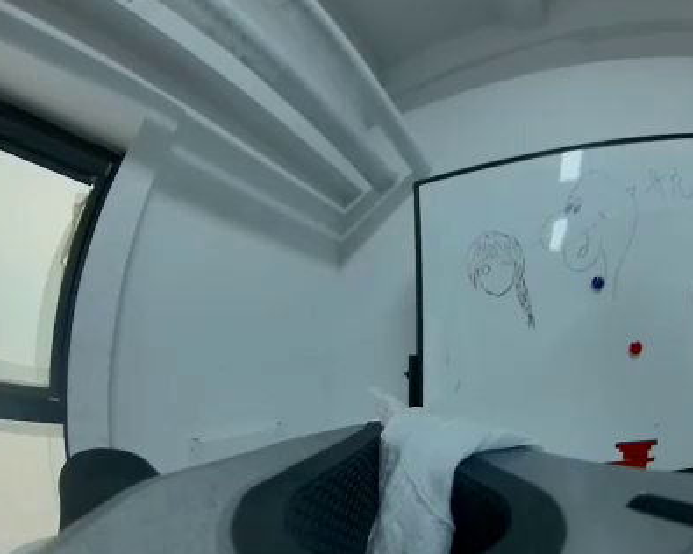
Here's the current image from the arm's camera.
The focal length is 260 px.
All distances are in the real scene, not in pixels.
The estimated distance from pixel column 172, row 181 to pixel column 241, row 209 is 27.0 cm.
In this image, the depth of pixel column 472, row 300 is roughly 65.2 cm.
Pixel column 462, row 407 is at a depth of 59.7 cm.
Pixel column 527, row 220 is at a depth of 61.0 cm.
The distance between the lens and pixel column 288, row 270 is 114.2 cm.
